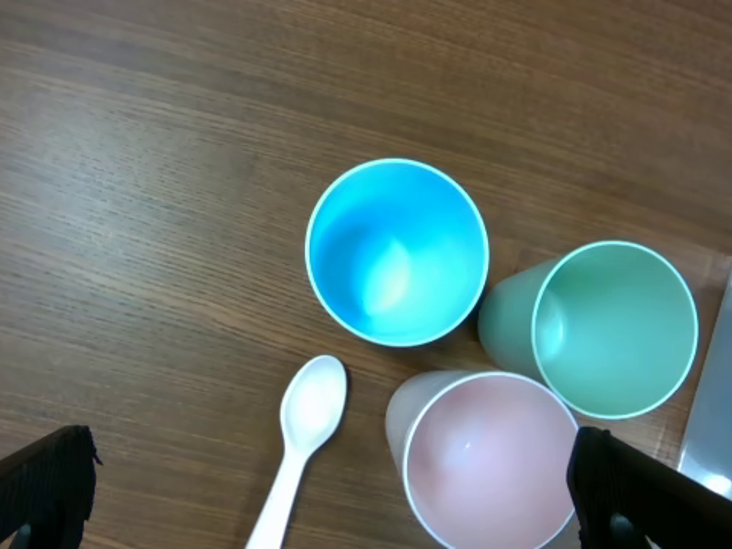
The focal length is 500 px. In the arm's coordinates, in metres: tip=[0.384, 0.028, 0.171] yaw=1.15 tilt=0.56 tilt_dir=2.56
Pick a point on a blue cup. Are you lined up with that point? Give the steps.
Blue cup: at (395, 252)
Where the gripper would land: (300, 368)
Error right in the picture ≈ 0.054 m
Error up in the picture ≈ 0.066 m
Picture right, in the arm's axes = (cos(yaw), sin(yaw)) = (cos(1.15), sin(1.15)) = (0.408, 0.913)
Picture up, in the arm's axes = (-sin(yaw), cos(yaw)) = (-0.913, 0.408)
Move = error right × picture right + error up × picture up = 0.054 × (0.408, 0.913) + 0.066 × (-0.913, 0.408) = (-0.038, 0.076) m
New position = tip + move = (0.384, 0.028) + (-0.038, 0.076) = (0.346, 0.104) m
Length of the move = √((-0.038)² + 0.076²) = 0.085 m
Lined up (within 0.02 m)? 0.085 ≥ 0.02, so no
